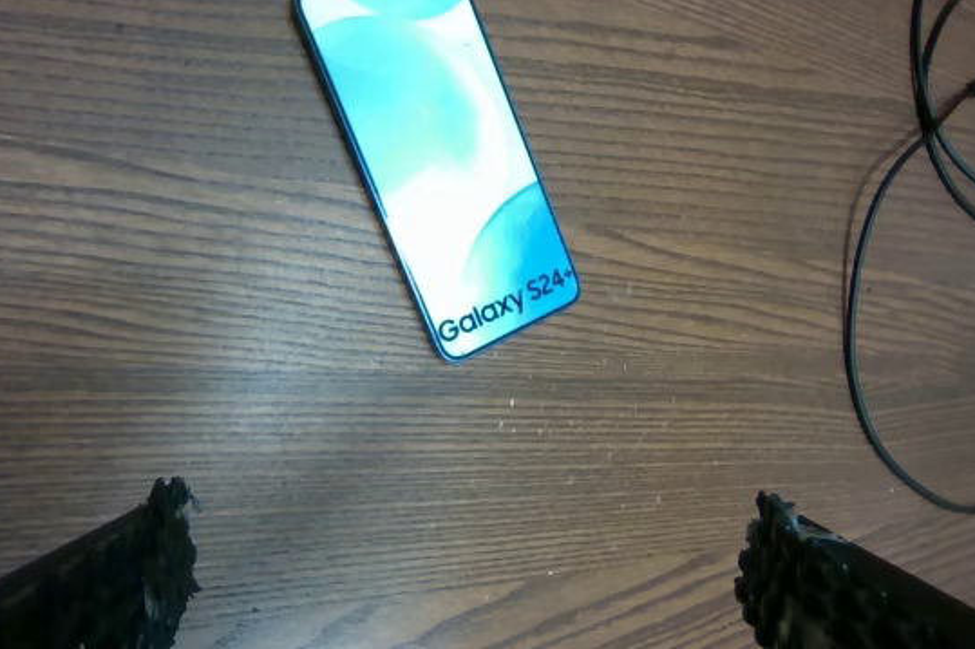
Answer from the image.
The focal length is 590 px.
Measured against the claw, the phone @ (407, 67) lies left.
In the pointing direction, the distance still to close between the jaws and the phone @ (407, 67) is 18.9 centimeters.
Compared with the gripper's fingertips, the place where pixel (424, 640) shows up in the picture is lower.
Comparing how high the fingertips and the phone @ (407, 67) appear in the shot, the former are lower.
